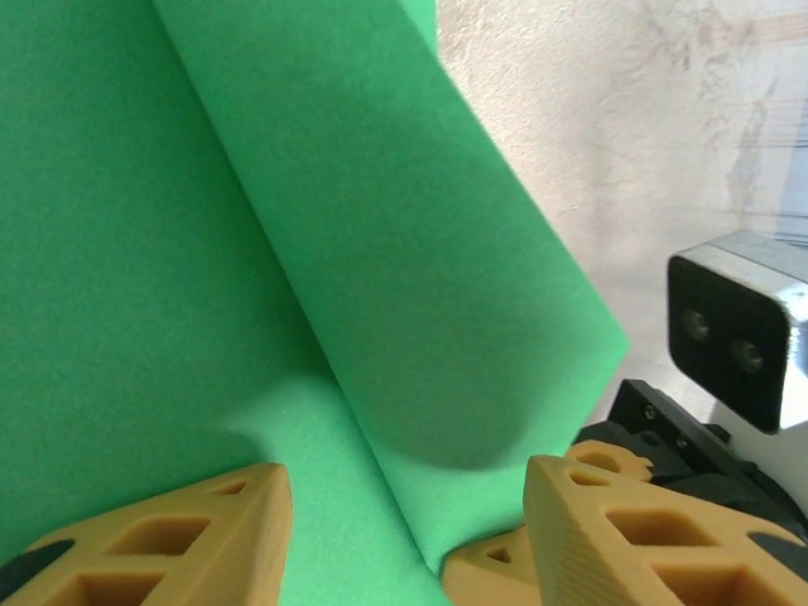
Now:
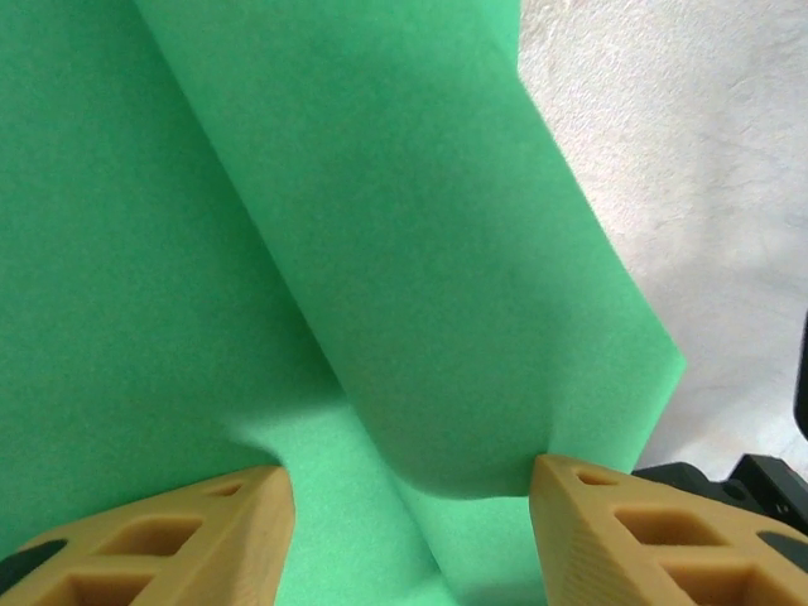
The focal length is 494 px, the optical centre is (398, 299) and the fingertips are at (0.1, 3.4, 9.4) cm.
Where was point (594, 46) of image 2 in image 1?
[500, 62]
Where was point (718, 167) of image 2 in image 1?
[598, 167]
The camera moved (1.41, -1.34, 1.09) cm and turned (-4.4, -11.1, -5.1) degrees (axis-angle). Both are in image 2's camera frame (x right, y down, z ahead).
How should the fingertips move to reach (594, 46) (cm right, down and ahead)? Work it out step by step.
Match in image 1: (500, 62)
Lens distortion: small
Without the rotation = (500, 62) rotated by (4.4, 11.1, 5.1) degrees = (638, 11)
Parallax in x = 638 - 594 = 44 px
Pixels from centre = 638 - 398 = 240 px
Depth = (focal length * move right - pixels from centre * move ahead) / parallax = (494 * 1.41 - 240 * 1.09) / 44 = (696.54 - 261.6) / 44 = 434.94 / 44 = 9.9 cm
Right of the camera = (x - centre x) * depth / focal length = (594 - 398) * 9.9 / 494 = 3.9 cm
Down from the camera = (y - centre y) * depth / focal length = (46 - 299) * 9.9 / 494 = -5.1 cm
Offset = (right, down, depth) - fingertips = (3.9, -5.1, 9.9) - (0.1, 3.4, 9.4) = (3.8, -8.5, 0.5) cm
If I closed now, would that point be between the fingertips? no
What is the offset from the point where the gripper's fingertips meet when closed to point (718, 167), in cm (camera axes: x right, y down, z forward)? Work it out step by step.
Match in image 1: (598, 167)
Lens distortion: small
Without the rotation = (598, 167) rotated by (4.4, 11.1, 5.1) degrees = (742, 134)
Parallax in y = 134 - 167 = -33 px
Pixels from centre = 134 - 299 = -165 px
Depth = (focal length * move down - pixels from centre * move ahead) / parallax = (494 * (-1.34) - (-165) * 1.09) / (-33) = (-661.96 - (-179.85)) / (-33) = -482.11 / (-33) = 14.6 cm
Right of the camera: about 9.6 cm
Down from the camera: about -4.0 cm
Offset = (right, down, depth) - fingertips = (9.6, -4.0, 14.6) - (0.1, 3.4, 9.4) = (9.5, -7.4, 5.2) cm
If I closed now, would that point be between the fingertips? no
